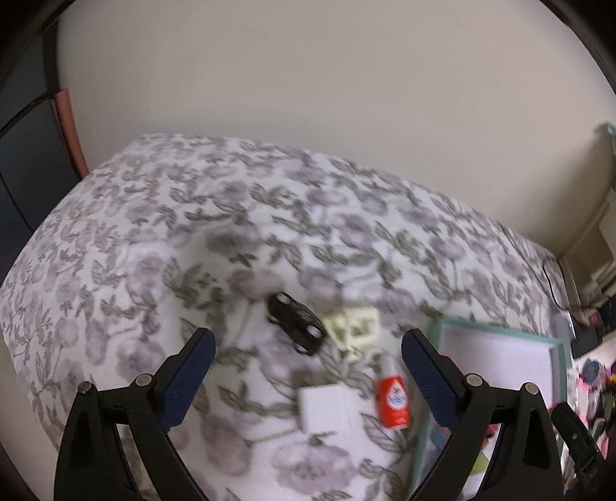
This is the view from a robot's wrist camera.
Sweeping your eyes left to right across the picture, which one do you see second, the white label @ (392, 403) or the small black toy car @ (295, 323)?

The white label

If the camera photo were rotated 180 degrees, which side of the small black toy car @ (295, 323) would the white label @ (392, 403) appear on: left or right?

Left

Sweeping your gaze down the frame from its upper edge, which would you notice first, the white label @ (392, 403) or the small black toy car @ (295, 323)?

The small black toy car

